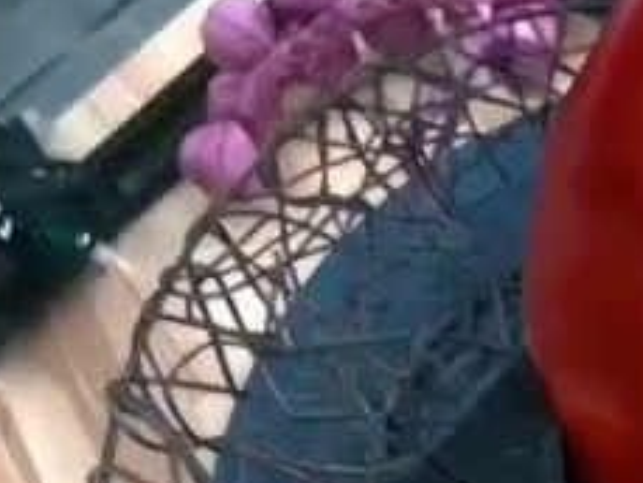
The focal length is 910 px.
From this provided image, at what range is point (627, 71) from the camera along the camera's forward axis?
74 mm

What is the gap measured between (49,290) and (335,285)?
22.3 cm

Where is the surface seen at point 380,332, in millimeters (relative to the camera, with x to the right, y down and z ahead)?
(31, 46, 468)

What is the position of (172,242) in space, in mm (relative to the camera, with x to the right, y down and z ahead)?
(-89, 1, 618)

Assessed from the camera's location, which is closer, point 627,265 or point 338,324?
point 627,265

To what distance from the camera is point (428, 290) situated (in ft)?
1.525

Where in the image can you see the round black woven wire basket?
(464, 349)

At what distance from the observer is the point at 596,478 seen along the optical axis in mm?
81

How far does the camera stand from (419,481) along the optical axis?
71 mm

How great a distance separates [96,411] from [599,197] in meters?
0.517

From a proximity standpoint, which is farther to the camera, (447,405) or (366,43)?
(366,43)

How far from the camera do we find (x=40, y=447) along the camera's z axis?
57.3cm

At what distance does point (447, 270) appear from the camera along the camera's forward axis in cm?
46.4

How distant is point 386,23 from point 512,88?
10.1cm

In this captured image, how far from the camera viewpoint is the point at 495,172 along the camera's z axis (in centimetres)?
48.0

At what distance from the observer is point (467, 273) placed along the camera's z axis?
45.5 cm

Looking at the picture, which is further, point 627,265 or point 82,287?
point 82,287

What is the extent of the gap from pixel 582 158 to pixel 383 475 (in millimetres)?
351
